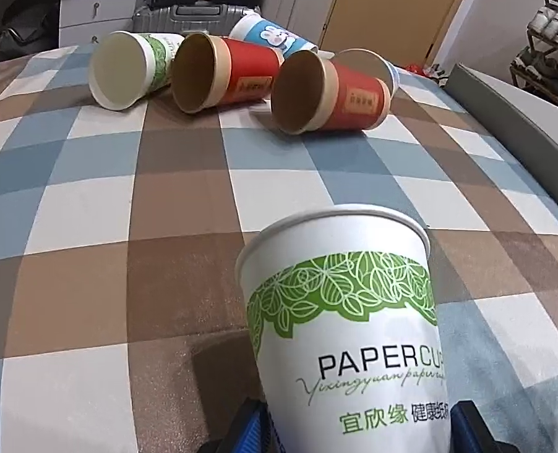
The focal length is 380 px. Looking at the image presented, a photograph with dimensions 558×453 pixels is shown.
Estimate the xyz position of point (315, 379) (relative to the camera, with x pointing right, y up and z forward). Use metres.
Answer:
(0.009, -0.039, 0.091)

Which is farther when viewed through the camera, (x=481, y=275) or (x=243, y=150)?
(x=243, y=150)

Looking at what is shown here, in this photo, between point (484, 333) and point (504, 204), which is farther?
point (504, 204)

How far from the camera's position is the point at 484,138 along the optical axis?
42.2cm

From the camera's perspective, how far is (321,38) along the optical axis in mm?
1970

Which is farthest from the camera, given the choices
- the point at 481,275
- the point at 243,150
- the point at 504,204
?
the point at 504,204

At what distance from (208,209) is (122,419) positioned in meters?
0.13

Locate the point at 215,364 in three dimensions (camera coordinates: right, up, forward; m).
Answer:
(-0.027, -0.055, 0.148)

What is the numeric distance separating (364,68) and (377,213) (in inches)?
10.10

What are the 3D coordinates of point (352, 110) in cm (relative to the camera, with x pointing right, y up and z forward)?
(5.4, 9.3, 28.9)

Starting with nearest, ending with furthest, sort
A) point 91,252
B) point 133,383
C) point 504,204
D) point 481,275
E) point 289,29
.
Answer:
point 133,383 < point 91,252 < point 481,275 < point 504,204 < point 289,29

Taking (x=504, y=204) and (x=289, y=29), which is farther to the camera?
(x=289, y=29)

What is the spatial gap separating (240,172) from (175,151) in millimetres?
52

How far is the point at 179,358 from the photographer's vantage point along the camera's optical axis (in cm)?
14.7

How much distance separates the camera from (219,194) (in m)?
0.23

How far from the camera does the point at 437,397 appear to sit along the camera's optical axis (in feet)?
0.29

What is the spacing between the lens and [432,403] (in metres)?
0.09

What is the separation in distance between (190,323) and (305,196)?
0.384 feet

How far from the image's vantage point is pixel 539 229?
28.7cm

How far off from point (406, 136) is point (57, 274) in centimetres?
31.9

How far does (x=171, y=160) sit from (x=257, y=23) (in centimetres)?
20.4

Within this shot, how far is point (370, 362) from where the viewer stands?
0.292 ft

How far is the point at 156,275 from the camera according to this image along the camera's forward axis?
17.8 cm
